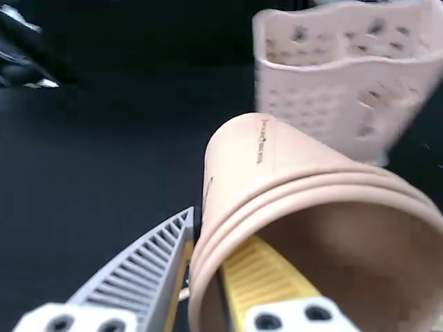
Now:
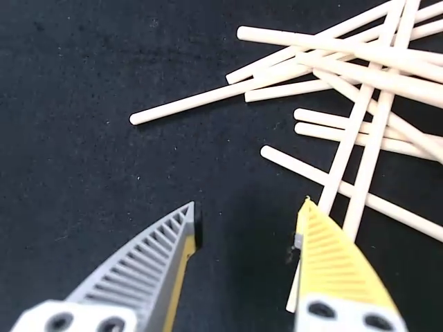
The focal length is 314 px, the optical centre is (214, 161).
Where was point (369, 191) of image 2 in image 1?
out of view
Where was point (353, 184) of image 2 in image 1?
out of view
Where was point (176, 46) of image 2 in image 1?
hidden
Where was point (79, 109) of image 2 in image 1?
hidden
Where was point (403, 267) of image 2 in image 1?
out of view
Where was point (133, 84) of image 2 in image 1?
hidden
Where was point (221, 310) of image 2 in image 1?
out of view
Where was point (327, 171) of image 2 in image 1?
out of view
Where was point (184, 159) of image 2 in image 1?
out of view
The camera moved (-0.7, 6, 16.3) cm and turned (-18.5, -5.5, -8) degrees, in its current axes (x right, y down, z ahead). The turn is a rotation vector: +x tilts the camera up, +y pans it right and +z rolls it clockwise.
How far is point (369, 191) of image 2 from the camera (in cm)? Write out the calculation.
Match in image 1: out of view, so can't triangulate
Depth by eye: about 14.4 cm
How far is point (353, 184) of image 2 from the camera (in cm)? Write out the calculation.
Match in image 1: out of view, so can't triangulate
Depth by eye: about 14.6 cm
